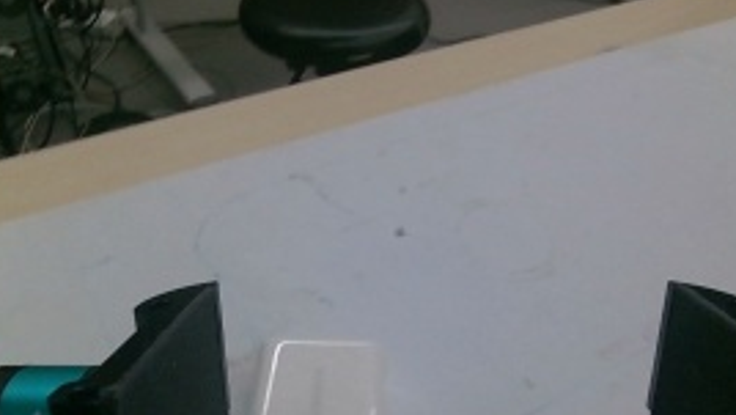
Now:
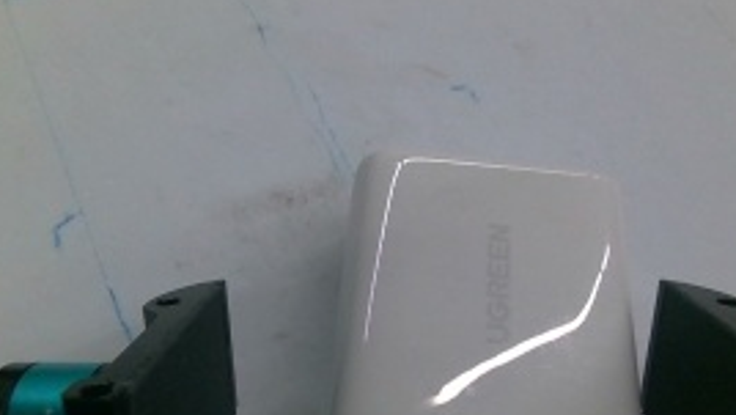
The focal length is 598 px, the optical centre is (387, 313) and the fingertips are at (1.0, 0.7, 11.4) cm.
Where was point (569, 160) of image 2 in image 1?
[380, 334]
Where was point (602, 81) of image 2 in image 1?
[400, 289]
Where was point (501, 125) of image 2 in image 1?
[344, 317]
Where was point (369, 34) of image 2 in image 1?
[275, 274]
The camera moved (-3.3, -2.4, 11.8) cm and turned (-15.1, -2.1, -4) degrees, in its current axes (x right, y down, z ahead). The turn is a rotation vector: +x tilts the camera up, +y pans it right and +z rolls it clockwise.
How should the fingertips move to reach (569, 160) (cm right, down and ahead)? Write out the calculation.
In image 1: (380, 334)
Lens distortion: small
Without the rotation = (380, 334) rotated by (15.1, 2.1, 4) degrees = (406, 174)
Parallax in x = 406 − 569 = -163 px
Pixels from centre = 406 − 387 = 19 px
Depth = (focal length × move right − pixels from centre × move ahead) ÷ parallax = (598 × (-3.3) − 19 × 11.8) ÷ (-163) = (-1973.4 − 224.2) ÷ (-163) = -2197.6 ÷ (-163) = 13.5 cm
Right of the camera = (x − centre x) × depth ÷ focal length = (569 − 387) × 13.5 ÷ 598 = 4.1 cm
Down from the camera = (y − centre y) × depth ÷ focal length = (160 − 313) × 13.5 ÷ 598 = -3.5 cm
From the fingertips = (right, down, depth) − fingertips = (4.1, -3.5, 13.5) − (1.0, 0.7, 11.4) = (3.1, -4.2, 2.1) cm
Between the fingers? no
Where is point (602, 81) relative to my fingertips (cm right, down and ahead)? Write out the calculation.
In image 1: (400, 289)
Lens distortion: small
Without the rotation = (400, 289) rotated by (15.1, 2.1, 4) degrees = (431, 127)
Parallax in x = 431 − 602 = -171 px
Pixels from centre = 431 − 387 = 44 px
Depth = (focal length × move right − pixels from centre × move ahead) ÷ parallax = (598 × (-3.3) − 44 × 11.8) ÷ (-171) = (-1973.4 − 519.2) ÷ (-171) = -2492.6 ÷ (-171) = 14.6 cm
Right of the camera = (x − centre x) × depth ÷ focal length = (602 − 387) × 14.6 ÷ 598 = 5.2 cm
Down from the camera = (y − centre y) × depth ÷ focal length = (81 − 313) × 14.6 ÷ 598 = -5.7 cm
From the fingertips = (right, down, depth) − fingertips = (5.2, -5.7, 14.6) − (1.0, 0.7, 11.4) = (4.2, -6.4, 3.2) cm
Between the fingers? no
